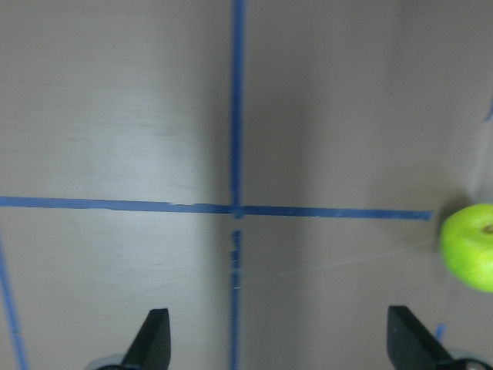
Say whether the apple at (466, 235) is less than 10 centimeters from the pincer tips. nope
